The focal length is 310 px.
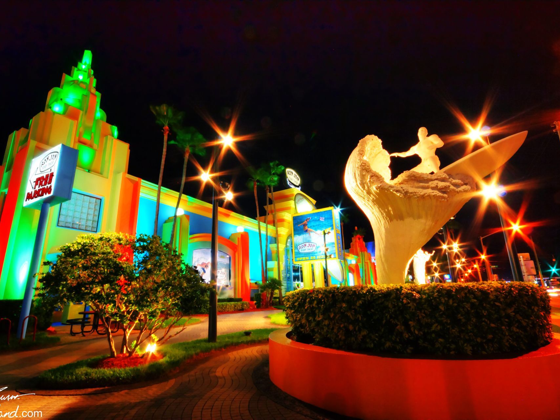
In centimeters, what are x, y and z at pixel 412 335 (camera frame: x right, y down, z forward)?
(197, 186, 472)

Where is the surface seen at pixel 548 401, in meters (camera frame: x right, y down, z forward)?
(3.47, 2.48, 4.17)

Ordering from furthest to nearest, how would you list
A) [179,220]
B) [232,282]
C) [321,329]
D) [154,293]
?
[232,282] > [179,220] > [154,293] > [321,329]

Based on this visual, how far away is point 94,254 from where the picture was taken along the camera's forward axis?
6.83 metres

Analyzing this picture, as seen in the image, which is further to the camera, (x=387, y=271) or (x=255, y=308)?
(x=255, y=308)

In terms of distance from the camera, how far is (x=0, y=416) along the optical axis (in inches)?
177

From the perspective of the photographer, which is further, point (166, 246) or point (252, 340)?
point (252, 340)

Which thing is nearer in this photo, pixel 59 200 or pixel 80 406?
pixel 80 406

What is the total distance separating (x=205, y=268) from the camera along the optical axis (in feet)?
84.1

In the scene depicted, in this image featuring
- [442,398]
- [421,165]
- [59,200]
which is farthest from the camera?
[59,200]

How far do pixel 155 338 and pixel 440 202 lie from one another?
312 inches

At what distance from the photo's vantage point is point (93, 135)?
809 inches

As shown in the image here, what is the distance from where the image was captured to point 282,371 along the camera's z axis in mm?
5608

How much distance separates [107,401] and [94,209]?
17.1m

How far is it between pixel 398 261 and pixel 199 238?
64.2ft

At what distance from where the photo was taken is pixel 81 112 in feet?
67.3

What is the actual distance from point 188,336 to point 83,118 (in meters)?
17.0

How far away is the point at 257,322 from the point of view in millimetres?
17056

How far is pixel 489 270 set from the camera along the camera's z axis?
57905 millimetres

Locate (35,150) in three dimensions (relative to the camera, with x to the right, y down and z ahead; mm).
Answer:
(-13772, -3350, 17015)

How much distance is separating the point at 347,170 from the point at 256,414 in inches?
251

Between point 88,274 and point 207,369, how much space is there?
137 inches

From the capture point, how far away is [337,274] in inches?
1226
